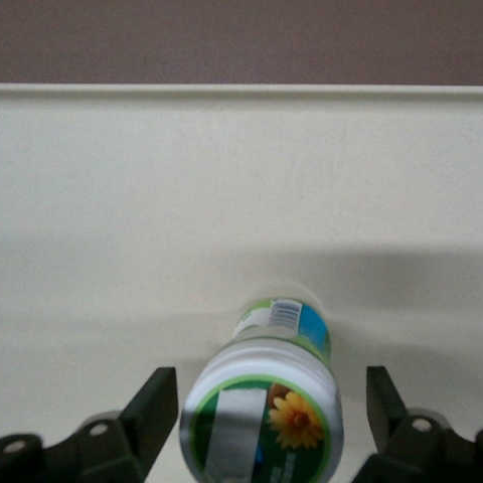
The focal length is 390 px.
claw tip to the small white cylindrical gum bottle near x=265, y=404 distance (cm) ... 3.3
